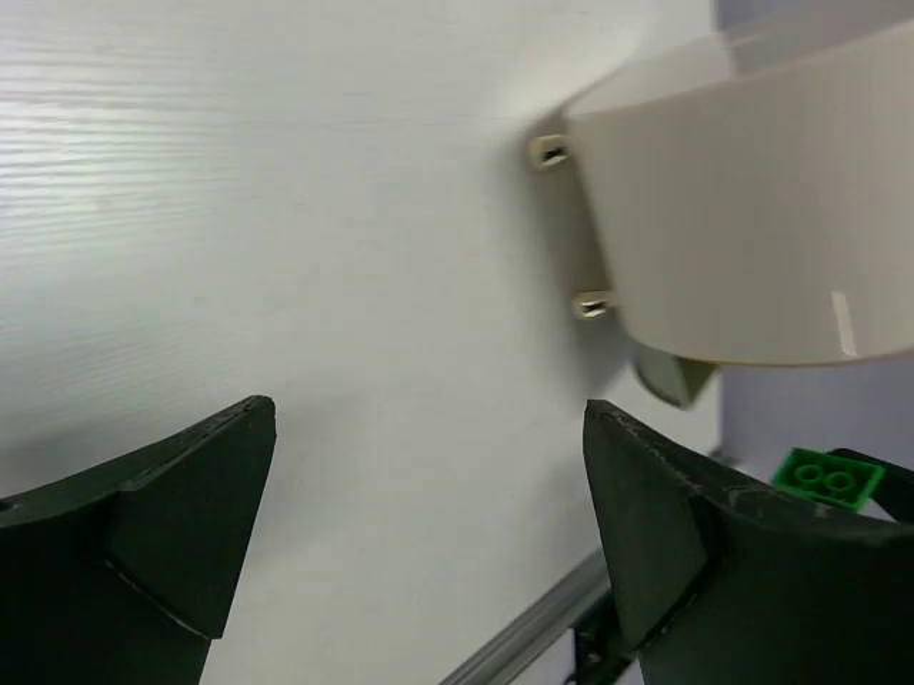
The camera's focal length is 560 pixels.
how far left-right is the green brick at pixel (836, 481) relative to the hand 22.7 centimetres right
How far does the arm still need to advance before the fingertips are even with the green brick at pixel (836, 481)? 6.1 centimetres
